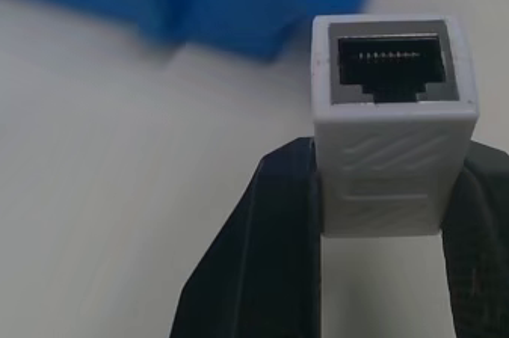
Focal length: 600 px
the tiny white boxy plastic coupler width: 0.021 m.
